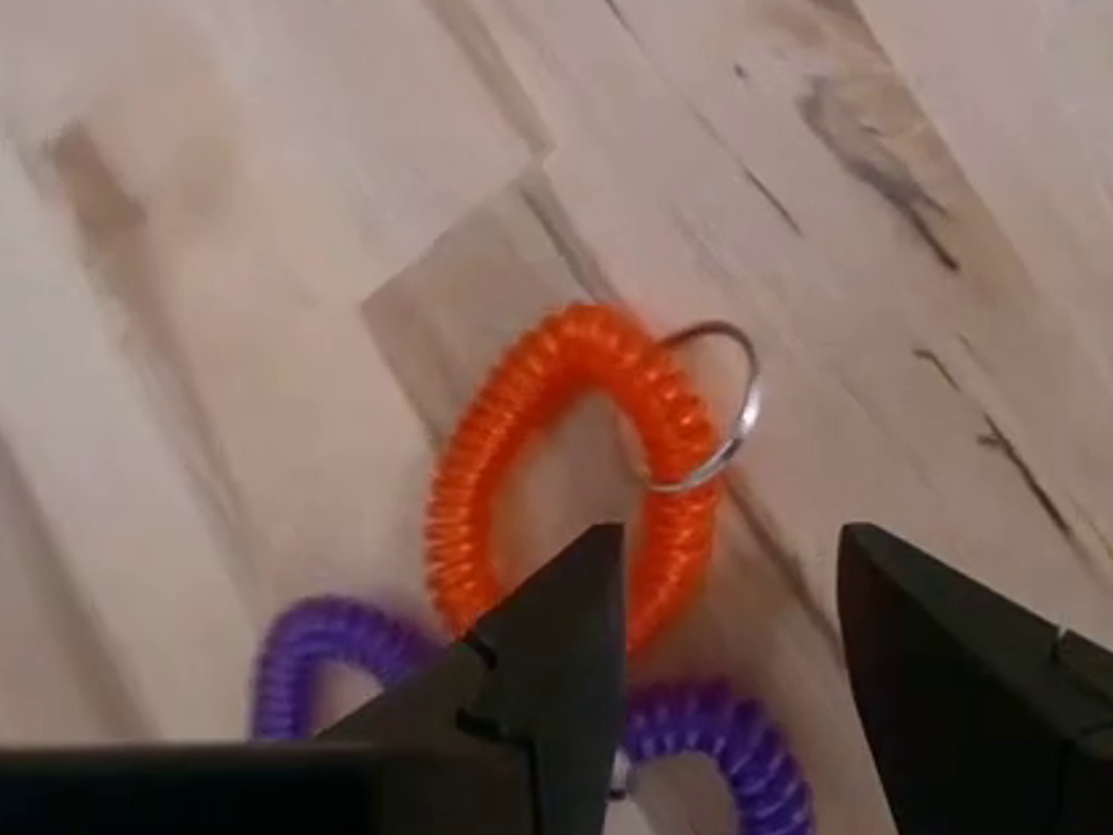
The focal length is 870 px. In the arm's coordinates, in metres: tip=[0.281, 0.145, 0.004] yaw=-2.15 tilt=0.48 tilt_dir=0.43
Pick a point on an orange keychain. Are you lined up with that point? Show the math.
Orange keychain: pixel (589, 349)
Spot straight below the gripper: (782, 531)
Offset right in the picture: about -0.026 m
Offset up in the picture: about 0.026 m
Picture right, in the arm's axes = (cos(yaw), sin(yaw)) = (cos(-2.15), sin(-2.15)) = (-0.547, -0.837)
Picture up, in the arm's axes = (-sin(yaw), cos(yaw)) = (0.837, -0.547)
Move = offset right * picture right + offset up * picture up = -0.026 * (-0.547, -0.837) + 0.026 * (0.837, -0.547) = (0.036, 0.008) m
Target = tip + move = (0.281, 0.145) + (0.036, 0.008) = (0.317, 0.153) m
Distance to move = sqrt(0.036^2 + 0.008^2) = 0.037 m
Lined up (within 0.02 m)? 0.037 >= 0.02, so no
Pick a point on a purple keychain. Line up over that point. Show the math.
Purple keychain: pixel (686, 718)
Spot straight below the gripper: (782, 531)
Offset right in the picture: about -0.011 m
Offset up in the picture: about -0.027 m
Picture right, in the arm's axes = (cos(yaw), sin(yaw)) = (cos(-2.15), sin(-2.15)) = (-0.547, -0.837)
Picture up, in the arm's axes = (-sin(yaw), cos(yaw)) = (0.837, -0.547)
Move = offset right * picture right + offset up * picture up = -0.011 * (-0.547, -0.837) + (-0.027) * (0.837, -0.547) = (-0.017, 0.024) m
Target = tip + move = (0.281, 0.145) + (-0.017, 0.024) = (0.264, 0.169) m
Distance to move = sqrt((-0.017)^2 + 0.024^2) = 0.029 m
Lined up already (within 0.02 m)? 0.029 >= 0.02, so no
